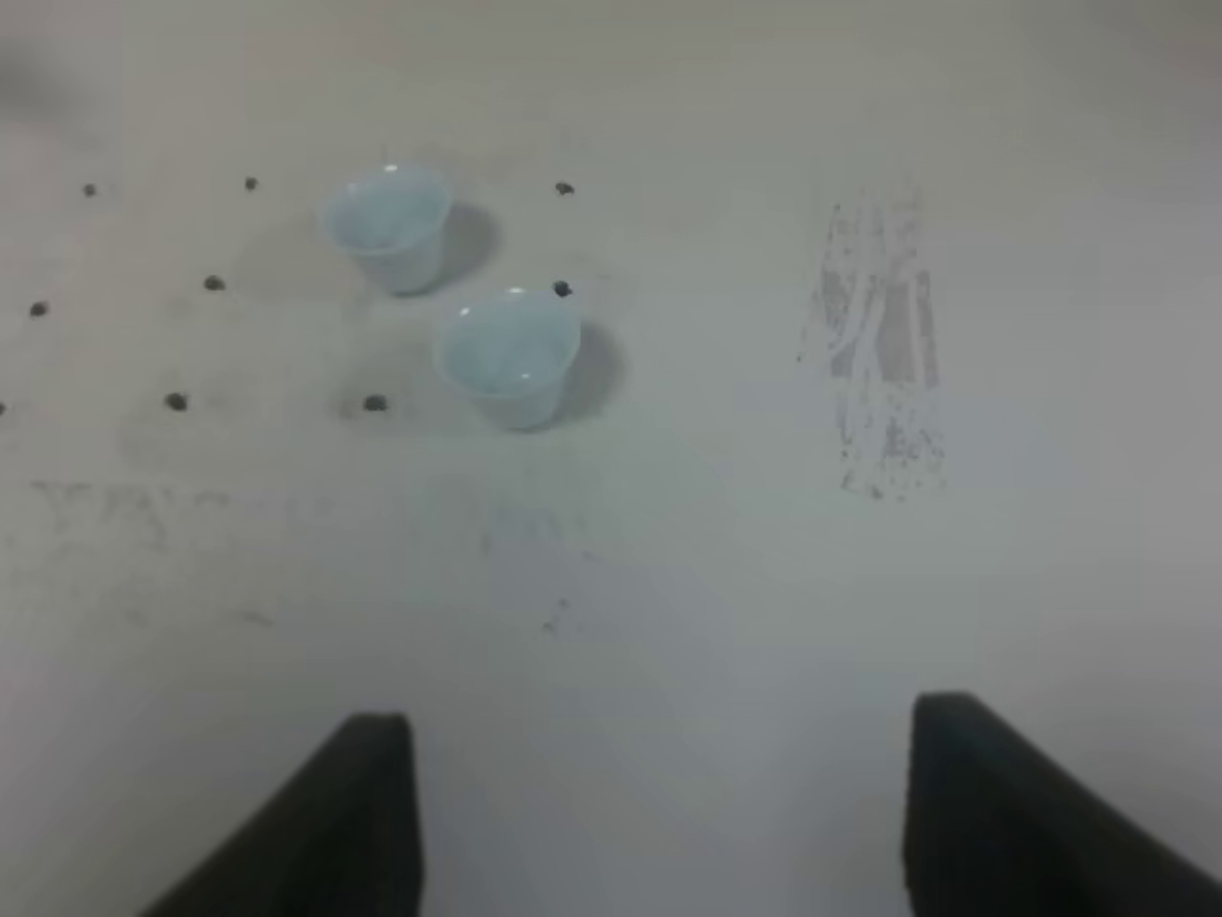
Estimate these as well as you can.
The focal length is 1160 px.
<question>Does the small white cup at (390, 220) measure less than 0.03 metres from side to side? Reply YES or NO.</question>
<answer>NO.</answer>
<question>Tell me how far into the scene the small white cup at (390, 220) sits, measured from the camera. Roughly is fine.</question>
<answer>0.52 metres.</answer>
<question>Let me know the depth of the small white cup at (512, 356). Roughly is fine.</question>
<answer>0.48 metres.</answer>
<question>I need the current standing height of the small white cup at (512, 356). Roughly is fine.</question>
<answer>0.04 metres.</answer>
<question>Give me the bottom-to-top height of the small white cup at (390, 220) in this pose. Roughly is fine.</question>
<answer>0.04 metres.</answer>
